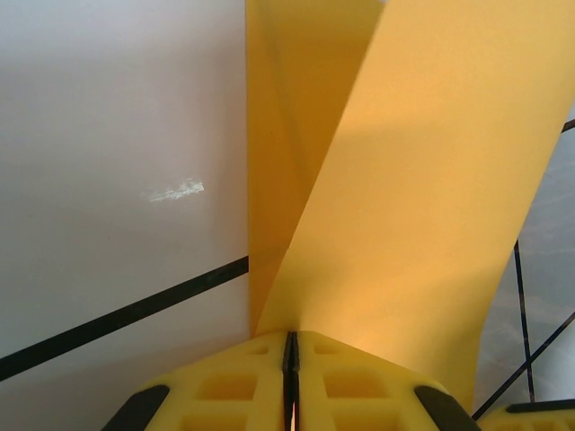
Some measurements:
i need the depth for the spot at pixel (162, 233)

7.6 cm.

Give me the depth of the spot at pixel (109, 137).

7.0 cm.

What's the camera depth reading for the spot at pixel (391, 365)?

7.1 cm.

